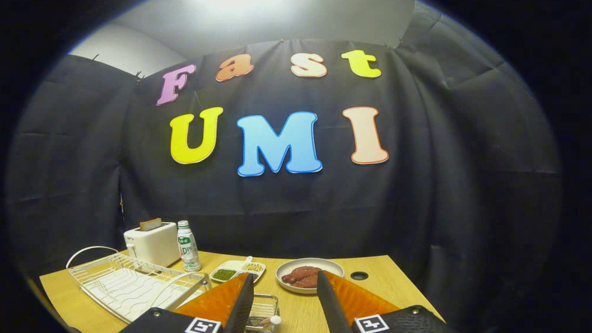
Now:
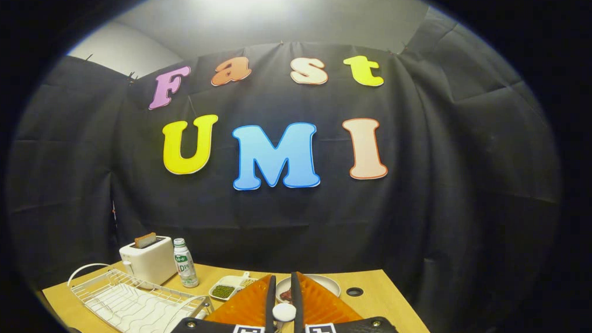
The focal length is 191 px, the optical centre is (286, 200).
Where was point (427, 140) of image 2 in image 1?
[426, 126]
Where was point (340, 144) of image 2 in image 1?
[341, 131]
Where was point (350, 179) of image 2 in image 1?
[352, 164]
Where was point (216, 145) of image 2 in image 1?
[221, 135]
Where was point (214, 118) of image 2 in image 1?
[219, 110]
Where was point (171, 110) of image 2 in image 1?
[178, 105]
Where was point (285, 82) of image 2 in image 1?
[286, 76]
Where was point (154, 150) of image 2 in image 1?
[161, 142]
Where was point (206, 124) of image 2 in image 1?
[212, 116]
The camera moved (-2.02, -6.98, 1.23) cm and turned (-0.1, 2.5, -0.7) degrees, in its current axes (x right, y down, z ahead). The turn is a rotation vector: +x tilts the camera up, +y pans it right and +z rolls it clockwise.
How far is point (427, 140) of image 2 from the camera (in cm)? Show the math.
Match in image 1: (426, 126)
Lens distortion: too large to triangulate
Depth ≈ 63.1 cm
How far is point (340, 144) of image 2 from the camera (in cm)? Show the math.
Match in image 1: (341, 131)
Lens distortion: too large to triangulate
Depth ≈ 72.2 cm
